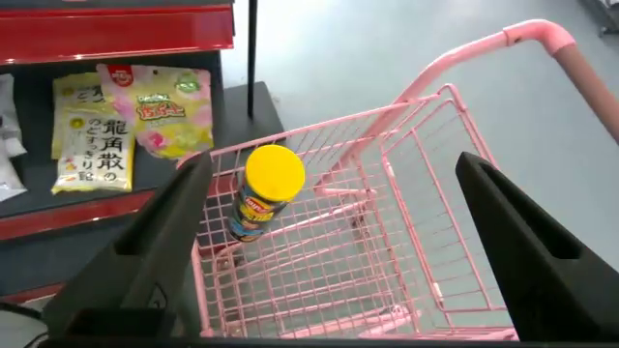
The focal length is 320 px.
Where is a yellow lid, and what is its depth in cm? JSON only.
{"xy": [274, 167], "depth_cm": 35.2}
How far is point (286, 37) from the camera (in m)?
1.507
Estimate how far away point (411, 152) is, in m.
1.370
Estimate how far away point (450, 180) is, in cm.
137.4
